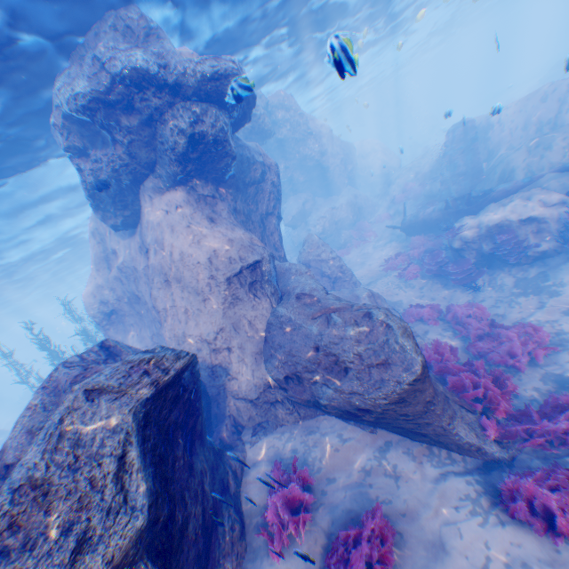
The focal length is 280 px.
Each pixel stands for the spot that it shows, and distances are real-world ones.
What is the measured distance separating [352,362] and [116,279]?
11413 millimetres

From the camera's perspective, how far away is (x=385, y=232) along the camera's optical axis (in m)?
22.2

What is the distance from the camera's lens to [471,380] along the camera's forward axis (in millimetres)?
6625

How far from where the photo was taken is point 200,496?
460 centimetres

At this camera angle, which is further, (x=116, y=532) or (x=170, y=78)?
(x=170, y=78)

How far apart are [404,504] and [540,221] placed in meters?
11.7

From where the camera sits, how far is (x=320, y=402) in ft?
21.5

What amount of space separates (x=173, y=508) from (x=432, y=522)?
4.04 m

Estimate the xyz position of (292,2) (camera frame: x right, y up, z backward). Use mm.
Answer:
(372, 12449, -12547)

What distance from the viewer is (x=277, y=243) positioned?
41.4 ft

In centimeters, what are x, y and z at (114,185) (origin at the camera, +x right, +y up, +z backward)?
(-568, 330, -948)

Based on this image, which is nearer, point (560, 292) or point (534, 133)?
point (560, 292)

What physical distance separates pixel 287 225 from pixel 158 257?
16408mm

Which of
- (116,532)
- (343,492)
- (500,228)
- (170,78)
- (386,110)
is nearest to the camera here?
(116,532)

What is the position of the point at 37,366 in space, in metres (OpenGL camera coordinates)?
(-50.16, -16.72, -57.84)

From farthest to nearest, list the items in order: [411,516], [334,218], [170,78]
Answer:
[334,218] → [170,78] → [411,516]

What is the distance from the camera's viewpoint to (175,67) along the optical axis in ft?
24.9

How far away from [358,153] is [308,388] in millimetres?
33466

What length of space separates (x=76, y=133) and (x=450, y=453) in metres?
13.1

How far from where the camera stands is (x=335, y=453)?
21.2ft

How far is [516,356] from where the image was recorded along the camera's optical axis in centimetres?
773

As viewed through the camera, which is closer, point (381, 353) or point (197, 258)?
point (381, 353)

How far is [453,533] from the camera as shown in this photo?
4.38 metres
